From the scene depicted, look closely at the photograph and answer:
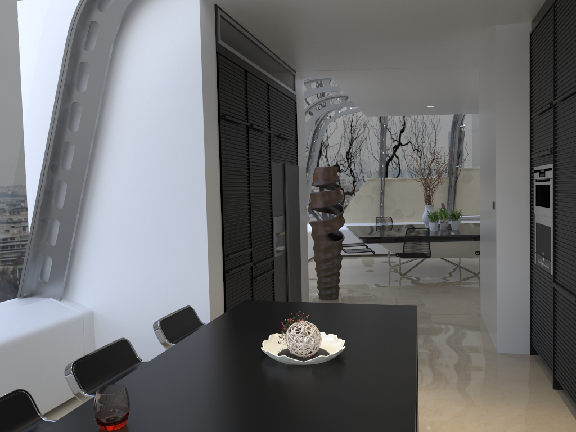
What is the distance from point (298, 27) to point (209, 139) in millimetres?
1420

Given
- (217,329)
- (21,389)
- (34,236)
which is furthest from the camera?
(34,236)

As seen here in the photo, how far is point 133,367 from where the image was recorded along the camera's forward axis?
7.25 ft

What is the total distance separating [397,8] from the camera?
3.87 meters

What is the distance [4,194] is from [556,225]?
3.88 m

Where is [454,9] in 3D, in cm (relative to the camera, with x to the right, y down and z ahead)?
(131, -163, 393)

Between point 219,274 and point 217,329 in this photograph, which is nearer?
point 217,329

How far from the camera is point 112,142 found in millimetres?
3709

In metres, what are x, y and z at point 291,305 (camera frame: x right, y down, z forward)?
(0.02, 0.51, 2.82)

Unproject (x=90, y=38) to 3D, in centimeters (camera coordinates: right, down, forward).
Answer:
(-147, -132, 371)

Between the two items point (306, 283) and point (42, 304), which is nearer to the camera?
point (42, 304)

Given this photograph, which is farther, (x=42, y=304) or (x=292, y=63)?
(x=292, y=63)

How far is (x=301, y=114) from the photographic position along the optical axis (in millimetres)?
6107

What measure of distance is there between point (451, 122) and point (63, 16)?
29.4 feet

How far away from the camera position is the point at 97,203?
3.77 m

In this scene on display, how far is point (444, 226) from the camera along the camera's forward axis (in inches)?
349

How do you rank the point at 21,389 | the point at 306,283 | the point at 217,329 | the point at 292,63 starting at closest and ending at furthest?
the point at 21,389
the point at 217,329
the point at 292,63
the point at 306,283

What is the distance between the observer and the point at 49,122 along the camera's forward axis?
363cm

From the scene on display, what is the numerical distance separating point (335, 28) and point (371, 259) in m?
7.03

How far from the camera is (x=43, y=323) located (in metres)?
3.40

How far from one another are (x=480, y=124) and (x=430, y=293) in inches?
101

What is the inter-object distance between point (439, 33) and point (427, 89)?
8.61 ft

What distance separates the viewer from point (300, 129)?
605 centimetres
